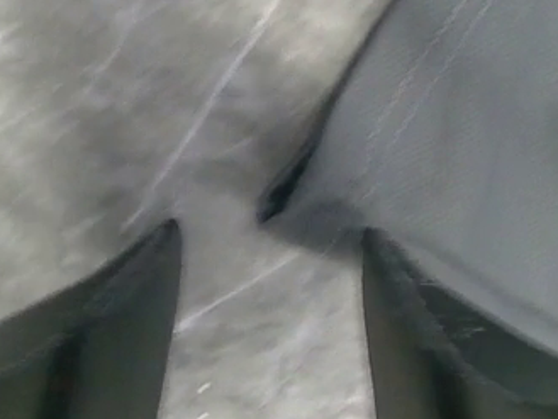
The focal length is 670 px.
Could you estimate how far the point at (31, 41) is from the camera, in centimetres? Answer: 12.3
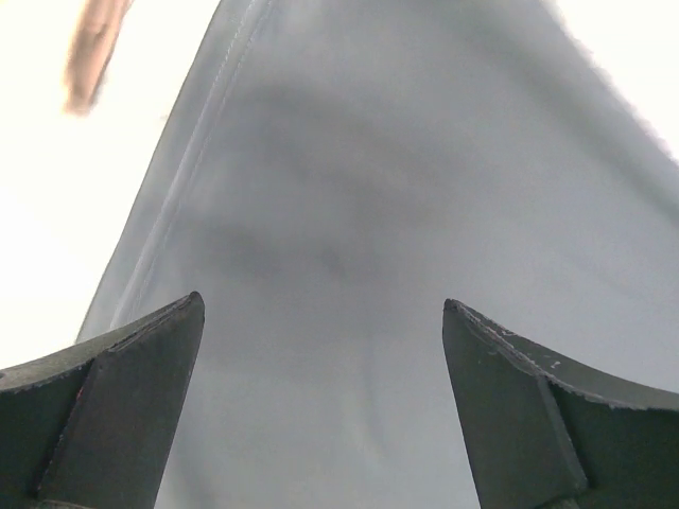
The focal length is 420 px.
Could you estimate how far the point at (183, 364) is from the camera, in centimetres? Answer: 13.1
